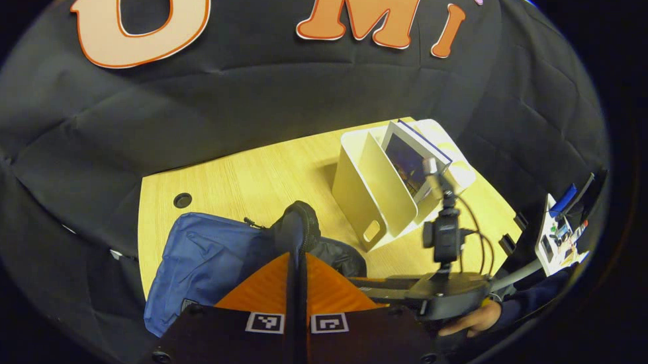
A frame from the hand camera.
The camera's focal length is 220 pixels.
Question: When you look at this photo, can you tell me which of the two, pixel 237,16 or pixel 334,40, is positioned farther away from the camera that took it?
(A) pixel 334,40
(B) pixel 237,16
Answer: (A) pixel 334,40

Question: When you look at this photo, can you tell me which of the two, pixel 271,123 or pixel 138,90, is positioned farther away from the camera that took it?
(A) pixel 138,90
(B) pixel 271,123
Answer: (B) pixel 271,123

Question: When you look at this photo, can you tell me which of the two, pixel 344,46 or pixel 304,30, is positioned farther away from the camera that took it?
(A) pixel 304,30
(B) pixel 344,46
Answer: (B) pixel 344,46

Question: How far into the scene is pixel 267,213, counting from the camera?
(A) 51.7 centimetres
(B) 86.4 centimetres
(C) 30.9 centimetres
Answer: (A) 51.7 centimetres

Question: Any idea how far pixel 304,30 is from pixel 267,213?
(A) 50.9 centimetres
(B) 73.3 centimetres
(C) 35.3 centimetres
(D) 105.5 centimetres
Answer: (A) 50.9 centimetres

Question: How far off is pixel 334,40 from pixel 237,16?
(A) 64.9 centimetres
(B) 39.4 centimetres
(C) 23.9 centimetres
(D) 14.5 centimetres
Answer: (C) 23.9 centimetres

